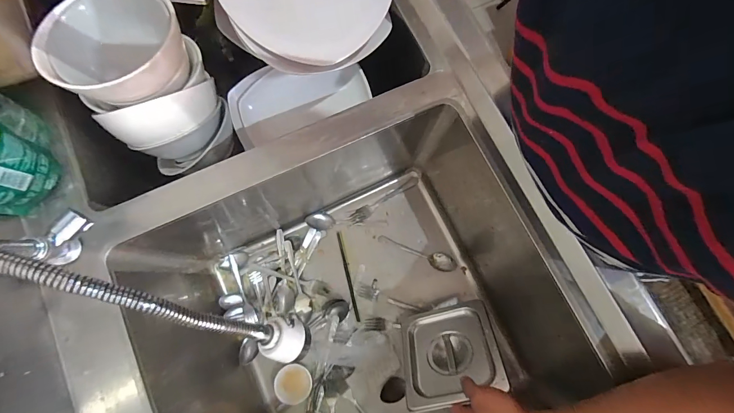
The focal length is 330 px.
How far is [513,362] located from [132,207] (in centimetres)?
71.3

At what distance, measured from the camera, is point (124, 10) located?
45.9cm

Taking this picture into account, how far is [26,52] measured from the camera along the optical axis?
405 mm

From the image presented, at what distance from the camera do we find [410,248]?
0.719 metres

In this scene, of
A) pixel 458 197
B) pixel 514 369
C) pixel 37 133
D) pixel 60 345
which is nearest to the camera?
pixel 60 345

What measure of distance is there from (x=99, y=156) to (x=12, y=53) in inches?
5.70

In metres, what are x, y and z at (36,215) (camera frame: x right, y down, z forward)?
(-0.429, 0.012, 0.427)

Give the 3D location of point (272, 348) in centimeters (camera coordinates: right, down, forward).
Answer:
(-10.5, 15.7, 36.5)

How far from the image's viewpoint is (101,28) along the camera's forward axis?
1.497 ft

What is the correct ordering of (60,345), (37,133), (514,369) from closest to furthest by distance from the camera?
(60,345)
(37,133)
(514,369)

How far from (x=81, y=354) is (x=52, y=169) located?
0.778 feet

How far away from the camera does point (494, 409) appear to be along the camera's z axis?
16.84 inches

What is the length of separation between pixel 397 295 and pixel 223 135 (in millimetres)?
455

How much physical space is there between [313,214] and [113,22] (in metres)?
0.442

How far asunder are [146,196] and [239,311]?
0.338 meters

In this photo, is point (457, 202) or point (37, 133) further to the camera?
point (457, 202)

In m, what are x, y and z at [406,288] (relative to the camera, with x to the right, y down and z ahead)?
(0.084, 0.175, 0.699)

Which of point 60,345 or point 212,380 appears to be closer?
point 60,345

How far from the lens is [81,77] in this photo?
0.440 m

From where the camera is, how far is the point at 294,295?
2.266 feet

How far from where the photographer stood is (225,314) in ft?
2.175

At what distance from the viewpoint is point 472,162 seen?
0.493 m
